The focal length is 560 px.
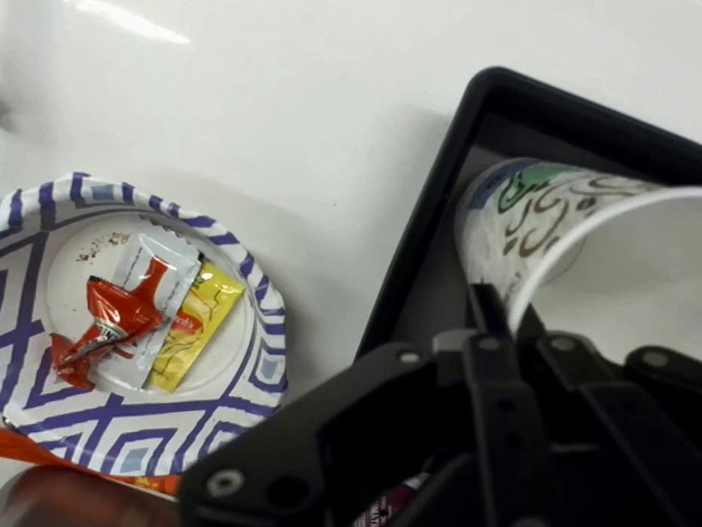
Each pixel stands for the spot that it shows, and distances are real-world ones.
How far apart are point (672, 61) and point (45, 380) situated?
33.0 cm

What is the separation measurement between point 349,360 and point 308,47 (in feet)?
0.517

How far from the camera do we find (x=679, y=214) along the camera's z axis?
0.626 feet

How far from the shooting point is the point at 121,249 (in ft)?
0.931

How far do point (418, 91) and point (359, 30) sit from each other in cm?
3.6

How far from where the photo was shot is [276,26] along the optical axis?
24.7 centimetres

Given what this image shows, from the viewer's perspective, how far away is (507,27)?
0.239 metres

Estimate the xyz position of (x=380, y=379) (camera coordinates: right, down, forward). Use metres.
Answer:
(0.006, 0.023, 0.111)

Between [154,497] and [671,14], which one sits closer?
[671,14]

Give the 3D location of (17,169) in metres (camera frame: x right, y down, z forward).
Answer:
(-0.159, -0.045, 0.280)

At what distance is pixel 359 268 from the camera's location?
28.3 centimetres

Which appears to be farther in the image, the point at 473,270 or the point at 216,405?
the point at 216,405

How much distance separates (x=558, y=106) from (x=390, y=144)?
0.080 meters

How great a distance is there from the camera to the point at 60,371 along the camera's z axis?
0.292 metres

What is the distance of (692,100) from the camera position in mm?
241

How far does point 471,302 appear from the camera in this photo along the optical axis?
155 millimetres

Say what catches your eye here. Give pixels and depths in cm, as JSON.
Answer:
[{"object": "patterned bowl", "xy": [121, 217], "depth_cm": 27.8}]

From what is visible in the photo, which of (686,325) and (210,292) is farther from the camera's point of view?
(210,292)
